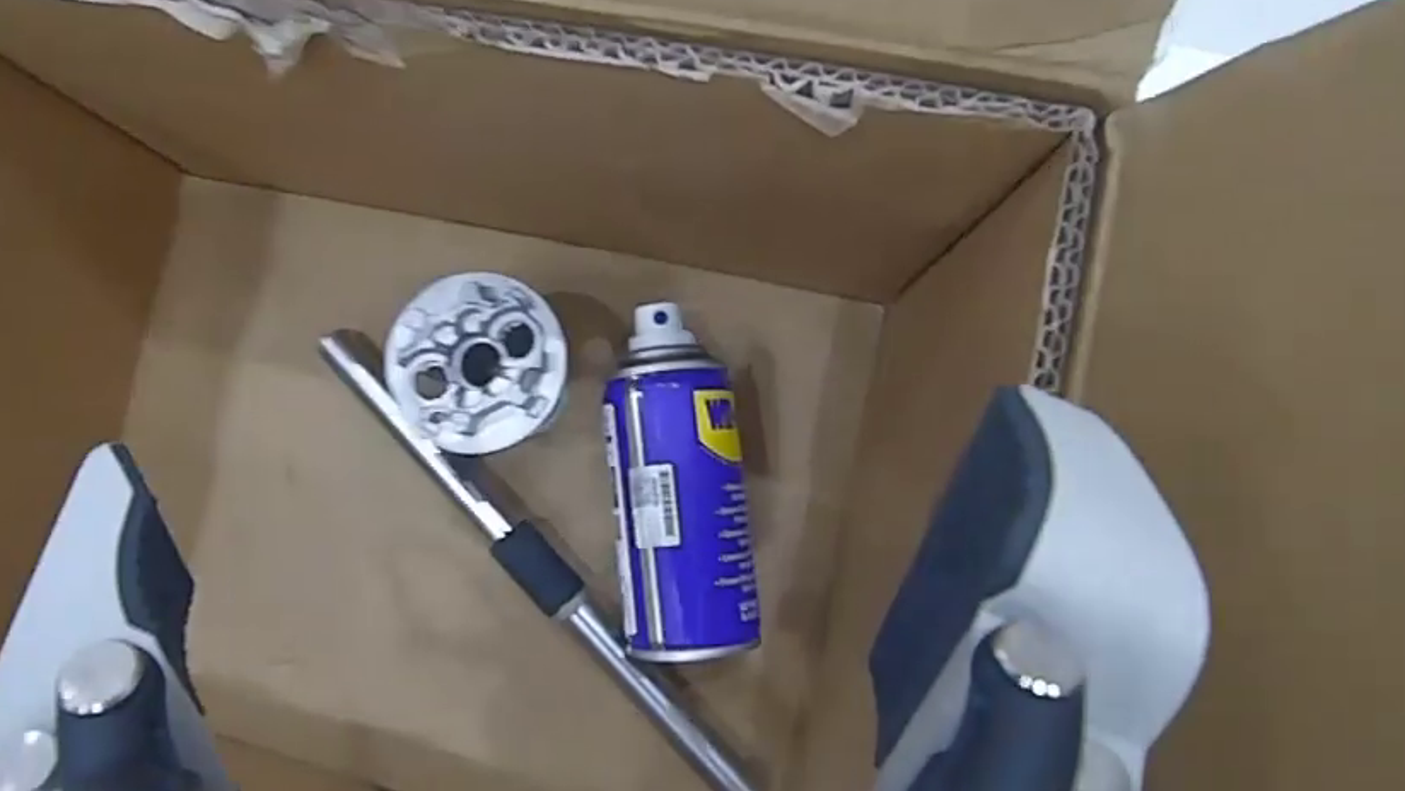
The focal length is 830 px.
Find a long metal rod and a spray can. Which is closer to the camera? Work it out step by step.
Long metal rod: at (349, 354), depth ≈ 30.7 cm
Spray can: at (690, 598), depth ≈ 25.3 cm
Depths: 25.3 < 30.7
Answer: spray can
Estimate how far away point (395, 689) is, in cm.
30.4
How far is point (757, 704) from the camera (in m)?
0.285
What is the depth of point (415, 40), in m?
0.175
